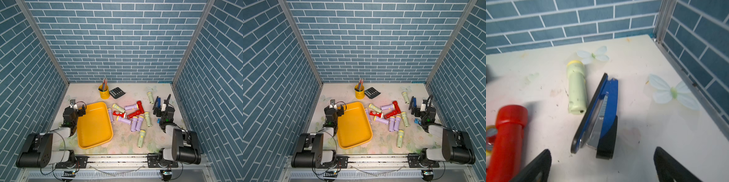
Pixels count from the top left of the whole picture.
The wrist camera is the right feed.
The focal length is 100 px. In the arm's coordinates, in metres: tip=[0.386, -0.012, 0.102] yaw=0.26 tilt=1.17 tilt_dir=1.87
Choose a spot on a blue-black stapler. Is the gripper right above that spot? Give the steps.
Blue-black stapler: at (599, 116)
Going straight down, the gripper lands at: (604, 167)
Gap right in the picture ≈ -0.006 m
Gap up in the picture ≈ 0.063 m
Picture right, in the arm's axes = (cos(yaw), sin(yaw)) = (cos(0.26), sin(0.26)) = (0.966, 0.257)
Picture up, in the arm's axes = (-sin(yaw), cos(yaw)) = (-0.257, 0.966)
Move = gap right · picture right + gap up · picture up = -0.006 · (0.966, 0.257) + 0.063 · (-0.257, 0.966) = (-0.022, 0.059) m
Goal = tip + move = (0.386, -0.012) + (-0.022, 0.059) = (0.364, 0.047) m
Distance to move = √((-0.022)² + 0.059²) = 0.063 m
Lined up (within 0.02 m)? 0.063 ≥ 0.02, so no
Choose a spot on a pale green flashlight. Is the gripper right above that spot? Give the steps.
Pale green flashlight: at (577, 88)
Going straight down, the gripper lands at: (604, 167)
Gap right in the picture ≈ -0.050 m
Gap up in the picture ≈ 0.122 m
Picture right, in the arm's axes = (cos(yaw), sin(yaw)) = (cos(0.26), sin(0.26)) = (0.966, 0.257)
Picture up, in the arm's axes = (-sin(yaw), cos(yaw)) = (-0.257, 0.966)
Move = gap right · picture right + gap up · picture up = -0.050 · (0.966, 0.257) + 0.122 · (-0.257, 0.966) = (-0.080, 0.105) m
Goal = tip + move = (0.386, -0.012) + (-0.080, 0.105) = (0.306, 0.093) m
Distance to move = √((-0.080)² + 0.105²) = 0.132 m
Lined up (within 0.02 m)? 0.132 ≥ 0.02, so no
